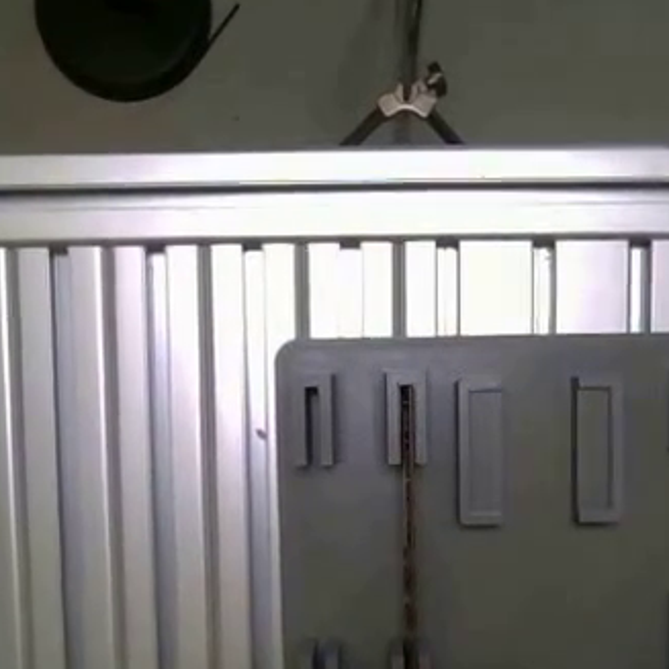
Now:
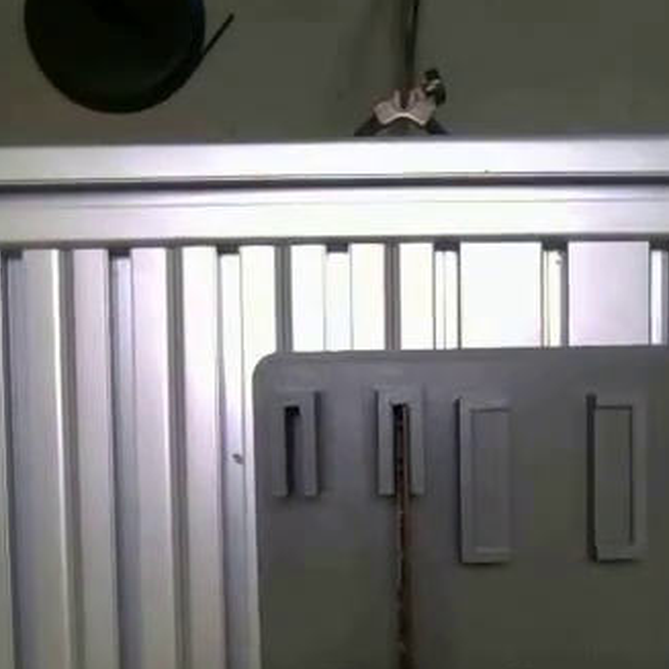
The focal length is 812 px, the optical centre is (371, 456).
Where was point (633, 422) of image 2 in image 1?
[611, 401]
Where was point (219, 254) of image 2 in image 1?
[245, 251]
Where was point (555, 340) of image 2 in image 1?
[544, 328]
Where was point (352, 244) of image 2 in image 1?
[364, 242]
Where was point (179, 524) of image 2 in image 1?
[208, 492]
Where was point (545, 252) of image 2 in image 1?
[535, 249]
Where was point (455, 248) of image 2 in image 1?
[455, 246]
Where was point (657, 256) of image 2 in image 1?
[636, 253]
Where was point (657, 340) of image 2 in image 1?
[635, 328]
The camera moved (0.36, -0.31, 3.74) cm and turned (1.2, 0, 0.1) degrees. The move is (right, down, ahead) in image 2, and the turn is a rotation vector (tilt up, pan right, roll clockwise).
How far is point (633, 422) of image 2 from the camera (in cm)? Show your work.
In image 1: (611, 401)
Lens distortion: small
Without the rotation = (611, 401) rotated by (-1.2, 0, -0.1) degrees = (611, 418)
Shift in x = 611 − 633 = -22 px
Pixels from centre = 611 − 371 = 240 px
Depth = (focal length × move right − pixels from centre × move ahead) / shift = (812 × 0.36 − 240 × 3.74) / (-22) = (292.32 − 897.6) / (-22) = -605.28 / (-22) = 27.5 cm
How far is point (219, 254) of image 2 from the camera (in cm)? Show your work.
In image 1: (245, 251)
Lens distortion: small
Without the rotation = (245, 251) rotated by (-1.2, 0, -0.1) degrees = (245, 269)
Shift in x = 245 − 219 = 26 px
Pixels from centre = 245 − 371 = -126 px
Depth = (focal length × move right − pixels from centre × move ahead) / shift = (812 × 0.36 − (-126) × 3.74) / 26 = (292.32 − (-471.24)) / 26 = 763.56 / 26 = 29.4 cm
